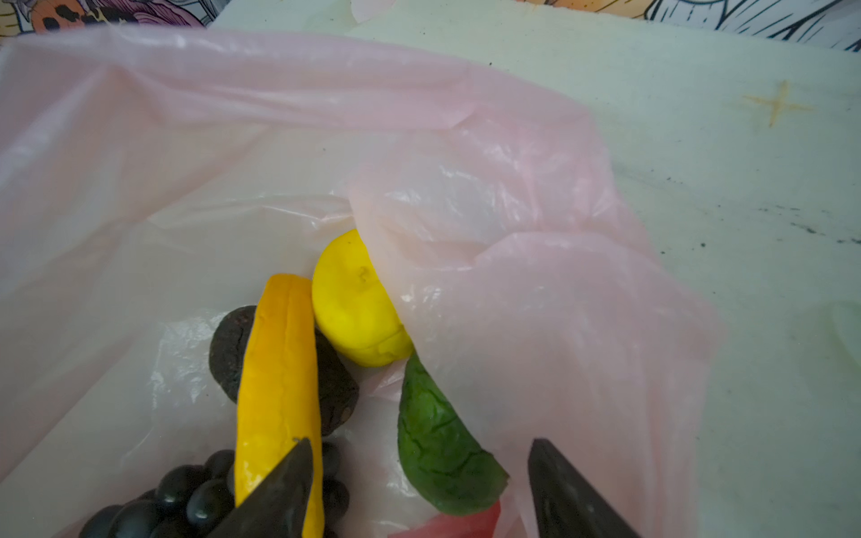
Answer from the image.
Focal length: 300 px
To be in line with the black lumpy oval fruit near x=136, y=522, the fingertips should slide 12.9 centimetres to the left.
Along the tool axis, the black lumpy oval fruit near x=136, y=522 sits beyond the tool tip by 1.7 centimetres.
